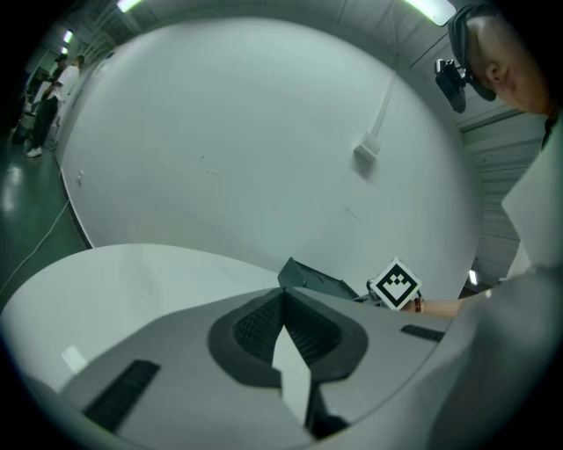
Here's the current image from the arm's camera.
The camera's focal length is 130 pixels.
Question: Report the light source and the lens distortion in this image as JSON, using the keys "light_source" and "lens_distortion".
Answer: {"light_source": "ceiling lights", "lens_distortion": "strong fisheye curve with dark corners"}

Question: So which is further, the box @ (x=316, y=280) or the point at (x=349, y=265)?
Answer: The point at (x=349, y=265) sits farther back.

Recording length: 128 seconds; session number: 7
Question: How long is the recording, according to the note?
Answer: 128 seconds

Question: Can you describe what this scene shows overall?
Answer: A fisheye view looks past dark gripper jaws toward a pale table and a large white wall. A person wearing a cap with a device attached near the face is at the right, reaching toward a black-and-white square marker. A few other people are in the background at the far left.

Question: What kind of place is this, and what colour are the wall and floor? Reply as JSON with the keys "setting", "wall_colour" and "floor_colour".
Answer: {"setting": "indoors", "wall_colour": "white", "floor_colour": "green"}

